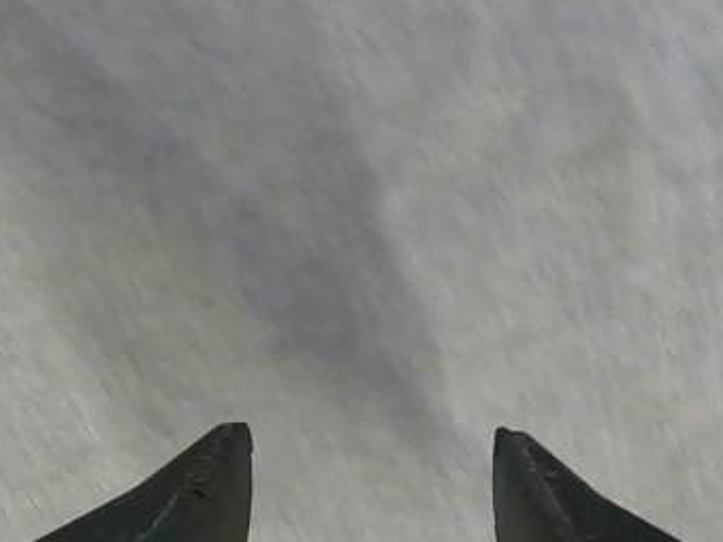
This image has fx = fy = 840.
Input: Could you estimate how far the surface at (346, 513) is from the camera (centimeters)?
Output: 18.7 cm
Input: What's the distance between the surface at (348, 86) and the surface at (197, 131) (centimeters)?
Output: 3.0 cm
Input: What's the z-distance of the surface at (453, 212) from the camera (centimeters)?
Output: 16.9 cm
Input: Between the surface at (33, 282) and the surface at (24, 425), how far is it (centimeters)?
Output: 3.2 cm
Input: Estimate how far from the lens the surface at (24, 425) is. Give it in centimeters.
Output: 17.8 cm
